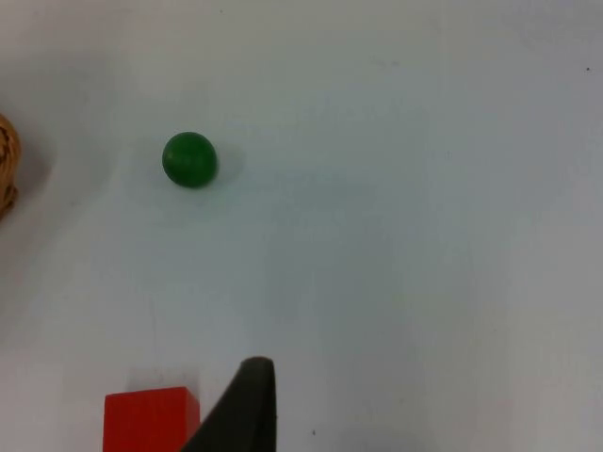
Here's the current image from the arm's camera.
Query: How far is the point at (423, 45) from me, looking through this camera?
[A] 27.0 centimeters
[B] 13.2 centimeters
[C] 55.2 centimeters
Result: C
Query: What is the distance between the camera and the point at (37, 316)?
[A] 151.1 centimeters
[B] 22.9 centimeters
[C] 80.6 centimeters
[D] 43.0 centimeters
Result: D
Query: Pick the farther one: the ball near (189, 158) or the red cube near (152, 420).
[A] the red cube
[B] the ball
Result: B
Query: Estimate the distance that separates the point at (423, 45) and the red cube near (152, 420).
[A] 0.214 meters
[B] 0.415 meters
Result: B
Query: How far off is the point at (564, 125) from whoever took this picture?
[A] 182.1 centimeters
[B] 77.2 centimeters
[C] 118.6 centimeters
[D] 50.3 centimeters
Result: D
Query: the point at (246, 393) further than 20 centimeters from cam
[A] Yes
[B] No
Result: B
